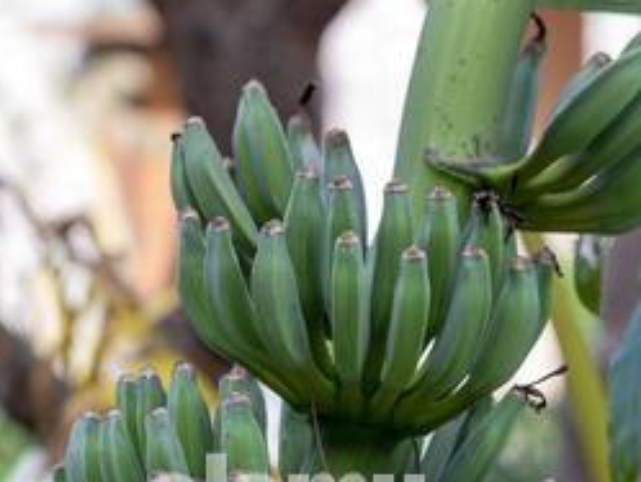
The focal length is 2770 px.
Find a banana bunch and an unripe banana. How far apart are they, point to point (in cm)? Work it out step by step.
Banana bunch: pixel (346, 279), depth ~ 183.3 cm
Unripe banana: pixel (387, 266), depth ~ 185.2 cm
Difference across the image ~ 3.0 cm
Depth difference = 185.2 - 183.3 = 1.9 cm
Straight-line distance = sqrt(difference across the image**2 + depth difference**2) = sqrt(3.0**2 + 1.9**2) = 3.6 cm
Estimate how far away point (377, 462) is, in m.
1.911
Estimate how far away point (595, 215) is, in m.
1.956
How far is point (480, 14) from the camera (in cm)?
190.2
